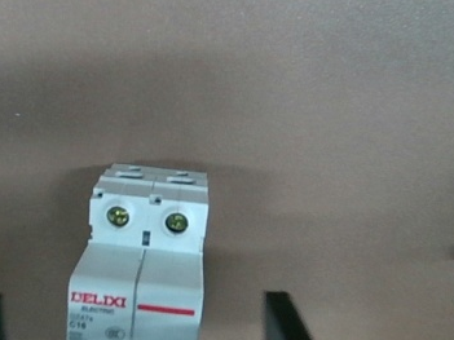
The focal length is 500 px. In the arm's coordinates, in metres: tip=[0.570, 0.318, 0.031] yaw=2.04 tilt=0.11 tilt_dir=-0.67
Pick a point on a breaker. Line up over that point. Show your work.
Breaker: at (135, 290)
Going straight down, the gripper lands at: (133, 306)
Offset right in the image: about 0.004 m
Offset up in the image: about 0.019 m
Image right, in the arm's axes = (cos(yaw), sin(yaw)) = (cos(2.04), sin(2.04)) = (-0.452, 0.892)
Image up, in the arm's axes = (-sin(yaw), cos(yaw)) = (-0.892, -0.452)
Move = offset right * image right + offset up * image up = 0.004 * (-0.452, 0.892) + 0.019 * (-0.892, -0.452) = (-0.019, -0.005) m
Goal = tip + move = (0.570, 0.318) + (-0.019, -0.005) = (0.551, 0.313) m
Distance to move = sqrt((-0.019)^2 + (-0.005)^2) = 0.01965 m
Lined up before moving (within 0.02 m)? 0.01965 < 0.02, so yes
